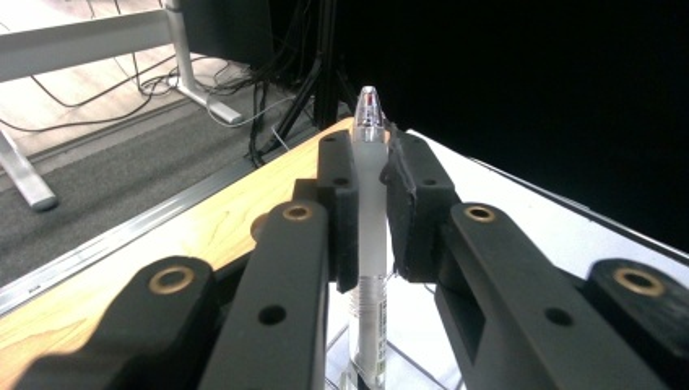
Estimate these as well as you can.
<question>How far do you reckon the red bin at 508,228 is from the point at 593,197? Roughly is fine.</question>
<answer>This image doesn't seem to have a red bin in it.</answer>
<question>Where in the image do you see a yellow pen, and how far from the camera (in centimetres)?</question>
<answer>I don't see the yellow pen anywhere in the frame.</answer>
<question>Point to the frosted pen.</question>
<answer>371,236</answer>
